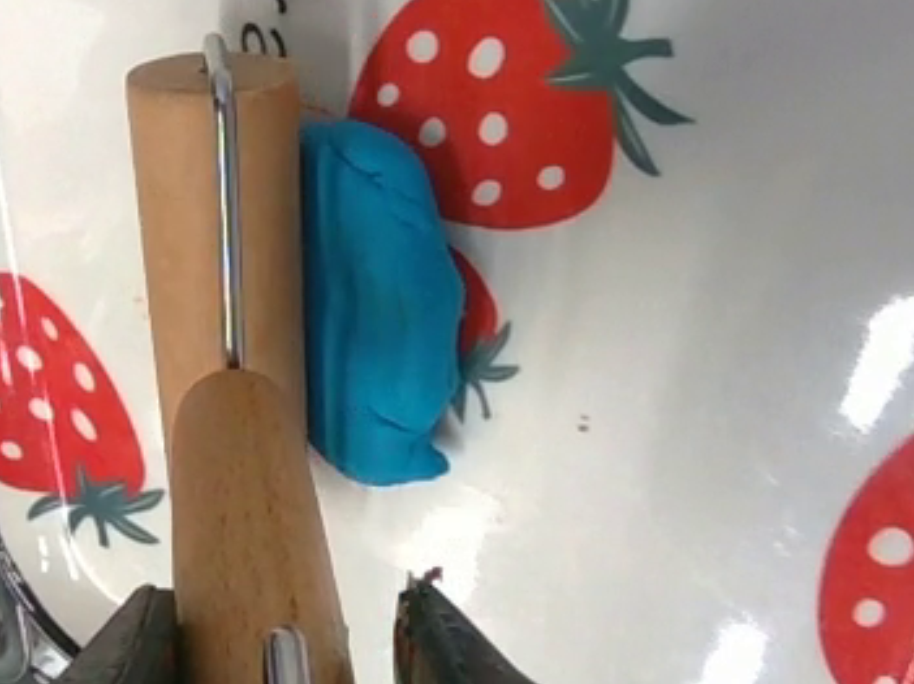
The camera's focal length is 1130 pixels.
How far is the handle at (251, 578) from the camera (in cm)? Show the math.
Actual size: about 2.1 cm
Edge pixels: (175, 584), (330, 573)
Size in the image = sqrt((330 - 175)^2 + (584 - 573)^2) = 155 px
Depth = focal length * actual size / size in the image = 1130 * 2.1 / 155 = 15.3 cm
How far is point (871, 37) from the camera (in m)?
0.156
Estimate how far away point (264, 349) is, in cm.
20.5
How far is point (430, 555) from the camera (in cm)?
25.7
